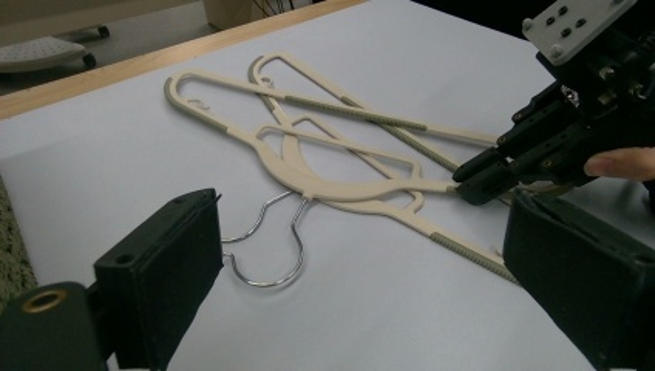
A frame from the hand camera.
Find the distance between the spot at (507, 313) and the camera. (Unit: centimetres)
20.6cm
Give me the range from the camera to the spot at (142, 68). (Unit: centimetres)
44.0cm
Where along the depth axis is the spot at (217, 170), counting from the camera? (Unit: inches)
11.2in
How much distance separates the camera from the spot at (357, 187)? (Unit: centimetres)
27.5cm
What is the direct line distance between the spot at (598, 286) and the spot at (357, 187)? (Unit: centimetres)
21.4cm
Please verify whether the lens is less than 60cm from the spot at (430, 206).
yes
